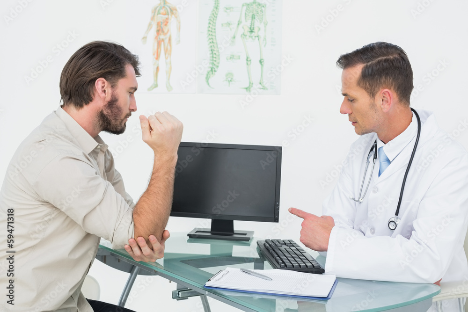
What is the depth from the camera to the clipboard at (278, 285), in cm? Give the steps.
Edge pixels: (212, 276), (334, 288)
True size across the view ~ 35.6 cm
Size in pixels = sqrt((334 - 212)**2 + (288 - 276)**2) = 123 px
Focal length ~ 420 px
Distance = focal length * true size / size in pixels = 420 * 35.6 / 123 = 121.6 cm
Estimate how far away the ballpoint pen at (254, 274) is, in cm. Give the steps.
Edge pixels: (240, 269), (271, 279)
True size across the view ~ 10.4 cm
Size in pixels = sqrt((271 - 240)**2 + (279 - 269)**2) = 33 px
Distance = focal length * true size / size in pixels = 420 * 10.4 / 33 = 132.4 cm
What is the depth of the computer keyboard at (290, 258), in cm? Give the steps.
Edge pixels: (257, 241), (324, 272)
True size across the view ~ 27.0 cm
Size in pixels = sqrt((324 - 257)**2 + (272 - 241)**2) = 74 px
Distance = focal length * true size / size in pixels = 420 * 27.0 / 74 = 153.2 cm
